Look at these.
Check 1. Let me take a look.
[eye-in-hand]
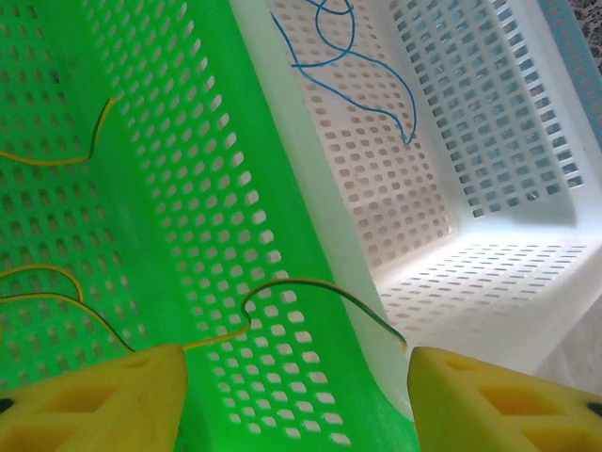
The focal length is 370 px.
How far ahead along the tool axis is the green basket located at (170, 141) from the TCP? It's 3.4 in.
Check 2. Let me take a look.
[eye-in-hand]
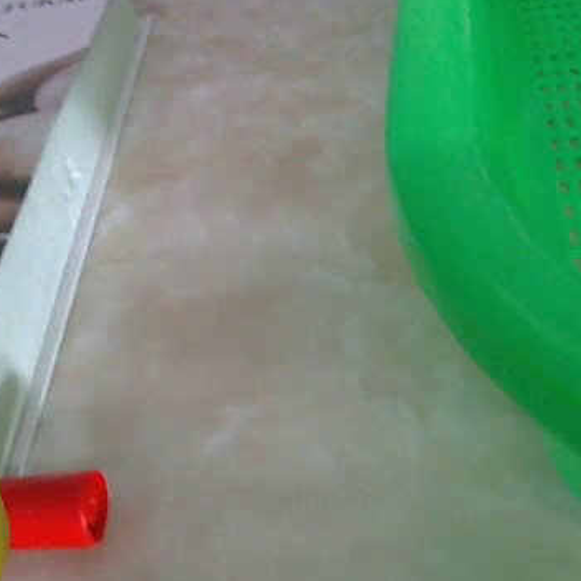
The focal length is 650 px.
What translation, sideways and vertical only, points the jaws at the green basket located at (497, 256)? 0.9 in to the right and 1.5 in up, then it's aligned.
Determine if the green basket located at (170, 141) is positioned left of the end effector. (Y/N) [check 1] Y
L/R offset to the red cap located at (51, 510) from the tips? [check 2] Looks like 2.5 in to the left.
